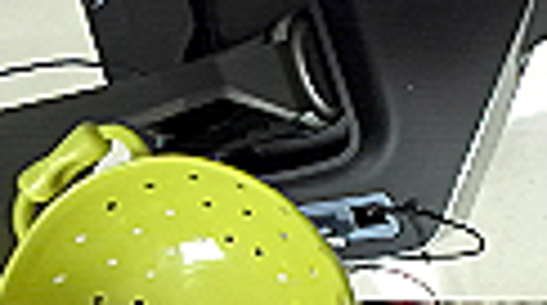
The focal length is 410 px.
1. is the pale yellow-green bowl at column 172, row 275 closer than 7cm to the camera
No
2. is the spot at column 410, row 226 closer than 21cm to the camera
No
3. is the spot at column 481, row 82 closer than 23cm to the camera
No
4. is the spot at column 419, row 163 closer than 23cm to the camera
No
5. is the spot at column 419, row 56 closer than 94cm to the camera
Yes
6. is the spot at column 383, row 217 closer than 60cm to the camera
Yes
